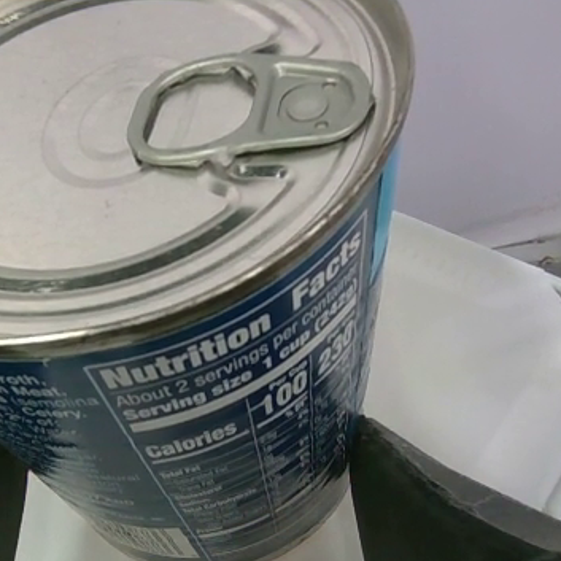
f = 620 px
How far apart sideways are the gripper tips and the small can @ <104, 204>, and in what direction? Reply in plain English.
Around 0.9 centimeters to the left.
